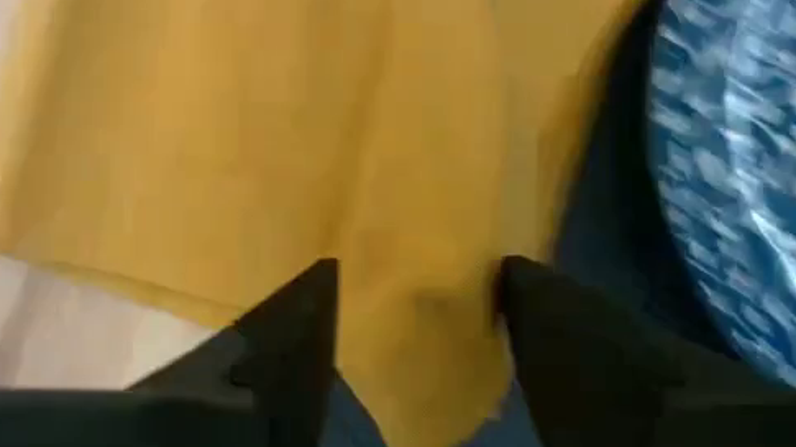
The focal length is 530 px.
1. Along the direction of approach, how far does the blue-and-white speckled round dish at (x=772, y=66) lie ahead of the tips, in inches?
3.1 in.
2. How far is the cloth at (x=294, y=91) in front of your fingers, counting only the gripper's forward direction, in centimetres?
8.9 cm.
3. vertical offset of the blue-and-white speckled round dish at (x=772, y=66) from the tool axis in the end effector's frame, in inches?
1.4 in up.
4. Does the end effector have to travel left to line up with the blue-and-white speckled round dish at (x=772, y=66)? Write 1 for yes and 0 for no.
0
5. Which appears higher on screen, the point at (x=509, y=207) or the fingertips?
The point at (x=509, y=207).
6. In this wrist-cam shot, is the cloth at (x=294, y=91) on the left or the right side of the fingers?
Left.
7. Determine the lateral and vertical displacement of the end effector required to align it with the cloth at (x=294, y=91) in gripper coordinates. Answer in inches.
1.5 in left, 1.0 in up.
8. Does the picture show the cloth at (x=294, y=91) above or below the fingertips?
Above.
